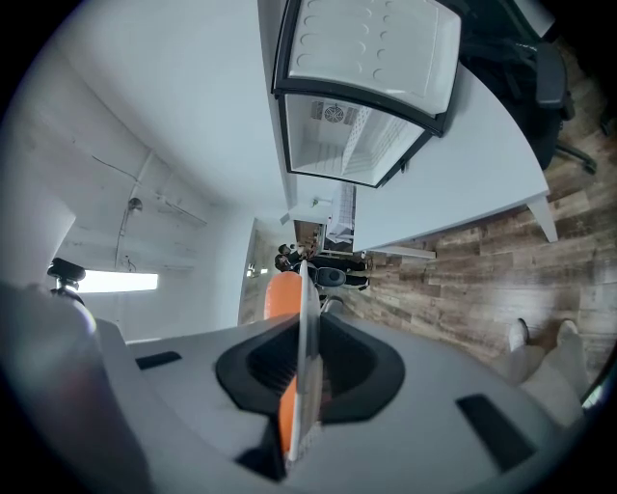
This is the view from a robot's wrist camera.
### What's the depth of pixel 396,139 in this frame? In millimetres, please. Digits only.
435

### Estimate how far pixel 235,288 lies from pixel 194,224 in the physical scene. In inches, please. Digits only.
61

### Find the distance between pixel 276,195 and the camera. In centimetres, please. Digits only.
203

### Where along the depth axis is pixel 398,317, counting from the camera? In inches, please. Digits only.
52

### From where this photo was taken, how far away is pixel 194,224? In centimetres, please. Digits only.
241

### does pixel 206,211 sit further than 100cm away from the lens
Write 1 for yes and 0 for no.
1

